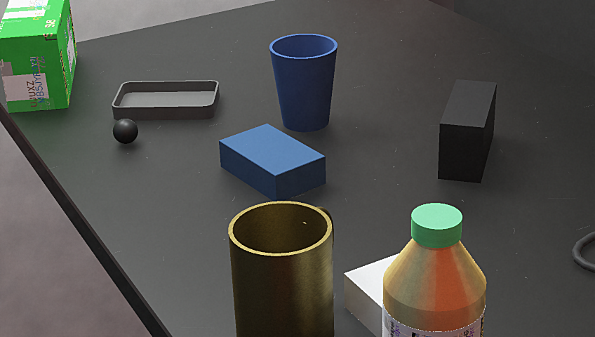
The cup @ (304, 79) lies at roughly 1.006 metres from the camera.
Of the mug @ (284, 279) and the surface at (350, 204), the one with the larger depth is the surface at (350, 204).
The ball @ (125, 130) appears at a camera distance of 1.017 metres.
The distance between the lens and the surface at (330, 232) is 0.689 metres.
